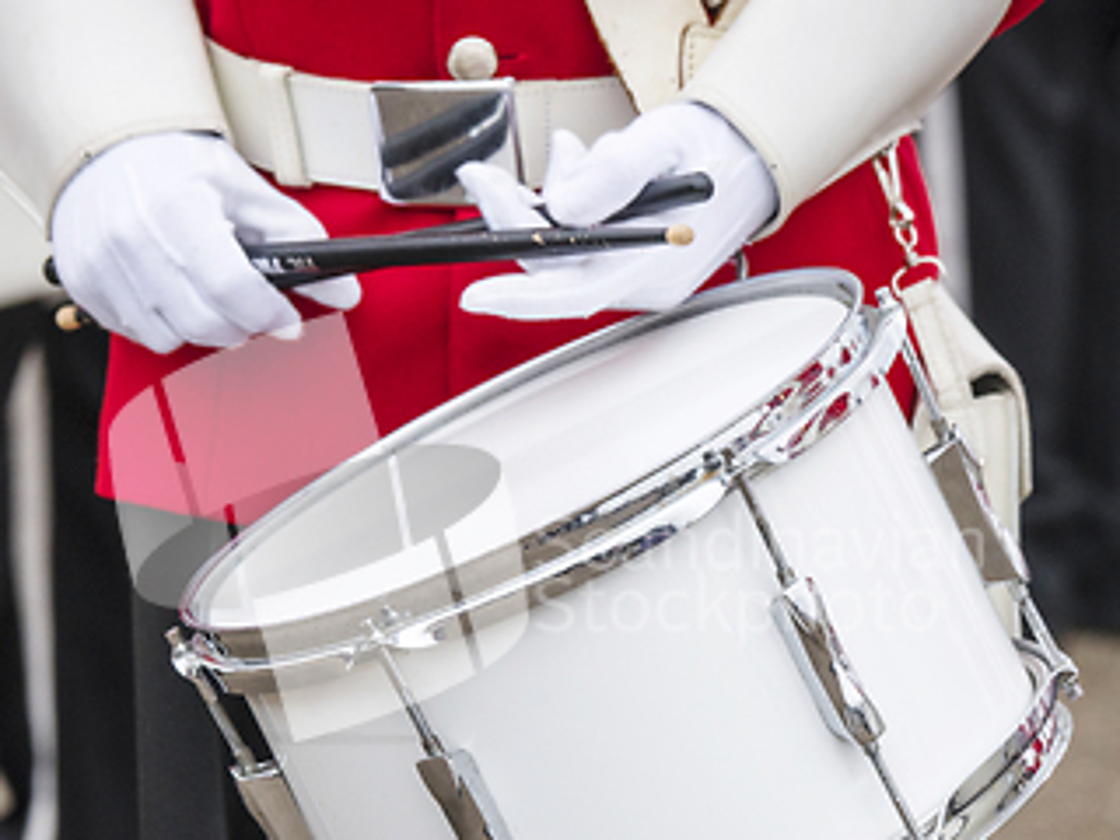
The longest side of the drum hoop at (582, 530) is approximately 1 ft.
Looking through the camera, the drum hoop at (582, 530) is about 4 ft away.
